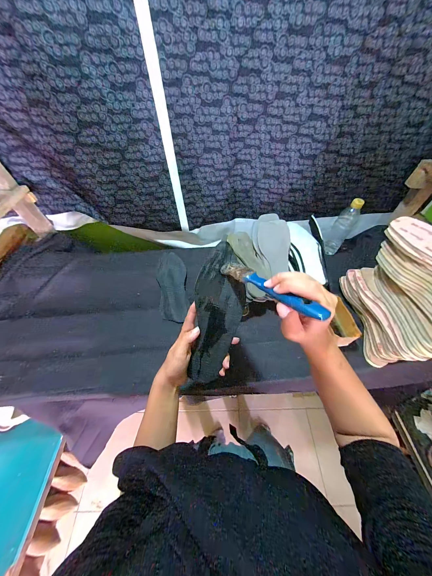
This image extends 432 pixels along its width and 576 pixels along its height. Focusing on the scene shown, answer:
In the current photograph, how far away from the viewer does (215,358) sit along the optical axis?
340 mm

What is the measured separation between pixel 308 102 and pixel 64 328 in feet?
3.429

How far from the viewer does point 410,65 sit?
0.553 metres

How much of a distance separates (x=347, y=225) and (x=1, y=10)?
953 mm

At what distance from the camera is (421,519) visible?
22.2 centimetres

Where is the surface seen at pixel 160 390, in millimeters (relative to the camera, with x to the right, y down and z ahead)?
(-92, 171, 339)

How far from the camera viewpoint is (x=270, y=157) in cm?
70.6

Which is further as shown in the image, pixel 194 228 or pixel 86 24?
pixel 194 228

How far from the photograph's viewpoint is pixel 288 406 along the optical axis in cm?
117.5

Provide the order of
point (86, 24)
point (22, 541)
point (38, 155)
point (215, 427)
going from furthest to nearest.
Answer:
point (215, 427) > point (38, 155) > point (22, 541) > point (86, 24)

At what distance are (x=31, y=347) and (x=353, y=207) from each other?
104.5 cm

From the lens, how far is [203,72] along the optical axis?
53.2 centimetres

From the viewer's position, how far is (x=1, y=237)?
2.553 feet

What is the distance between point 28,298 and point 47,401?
1.077ft

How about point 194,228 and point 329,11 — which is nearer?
point 329,11

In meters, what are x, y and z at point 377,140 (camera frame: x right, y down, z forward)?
(0.553, -0.508, 0.695)

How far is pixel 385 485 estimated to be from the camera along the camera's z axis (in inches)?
9.97

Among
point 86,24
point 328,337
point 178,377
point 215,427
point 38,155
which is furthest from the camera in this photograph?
point 215,427

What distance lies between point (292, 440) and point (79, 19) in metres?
1.722

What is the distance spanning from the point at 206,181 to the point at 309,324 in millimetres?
692

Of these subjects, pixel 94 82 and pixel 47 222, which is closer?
pixel 94 82

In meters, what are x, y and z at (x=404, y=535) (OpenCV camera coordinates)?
(0.211, 0.276, 0.226)

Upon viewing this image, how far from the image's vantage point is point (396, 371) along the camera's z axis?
0.711m
